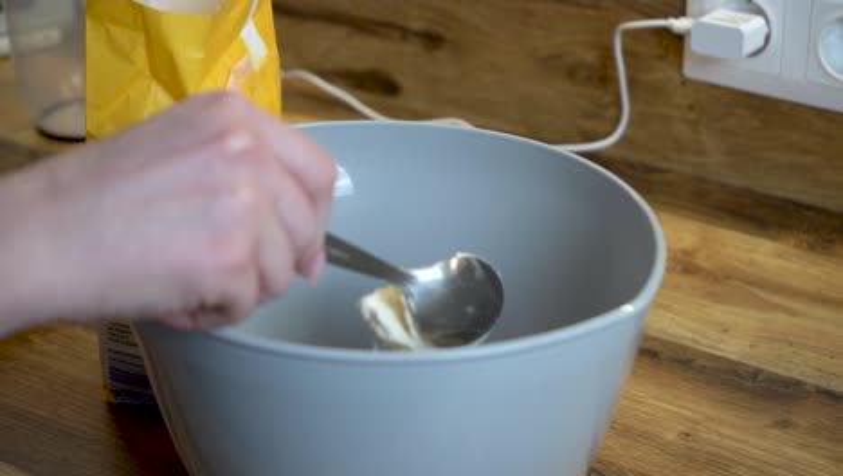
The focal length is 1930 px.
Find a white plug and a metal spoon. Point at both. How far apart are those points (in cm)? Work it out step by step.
White plug: at (730, 35), depth ≈ 118.2 cm
Metal spoon: at (435, 292), depth ≈ 100.3 cm
Offset in the image plane ≈ 23.8 cm
Depth offset = 118.2 − 100.3 = 17.9 cm
Total distance = √(offset in the image plane² + depth offset²) = √(23.8² + 17.9²) = 29.8 cm
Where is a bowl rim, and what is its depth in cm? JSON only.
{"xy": [492, 347], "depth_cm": 83.1}
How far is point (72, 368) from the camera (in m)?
1.094
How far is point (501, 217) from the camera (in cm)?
105.1
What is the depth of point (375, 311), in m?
0.978
